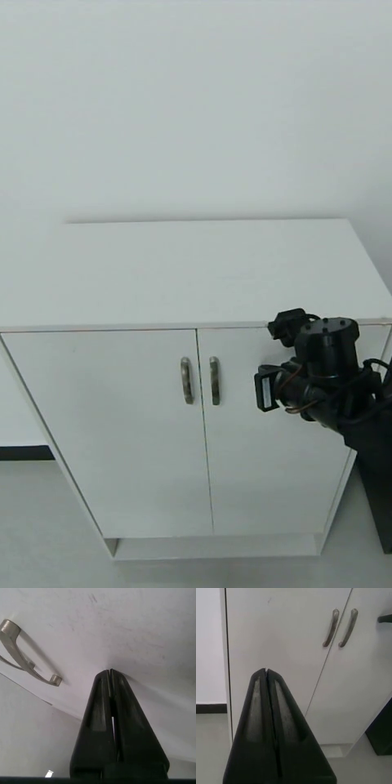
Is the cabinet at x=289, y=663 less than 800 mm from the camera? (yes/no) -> yes
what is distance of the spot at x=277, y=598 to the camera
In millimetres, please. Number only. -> 370
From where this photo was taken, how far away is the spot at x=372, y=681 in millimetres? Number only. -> 607
